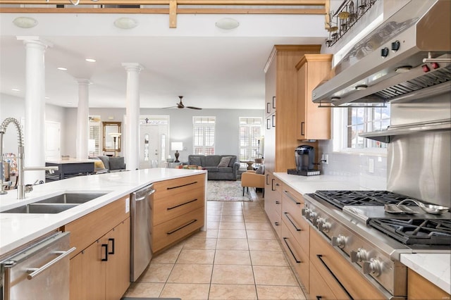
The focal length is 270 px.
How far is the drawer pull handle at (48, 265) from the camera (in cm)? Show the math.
Opposite edges: (27, 278), (74, 247)
Physical size ~ 21.6 cm
Apparent size = sqrt((74 - 27)**2 + (278 - 247)**2) = 56 px
Distance = focal length * physical size / apparent size = 270 * 21.6 / 56 = 104.1 cm
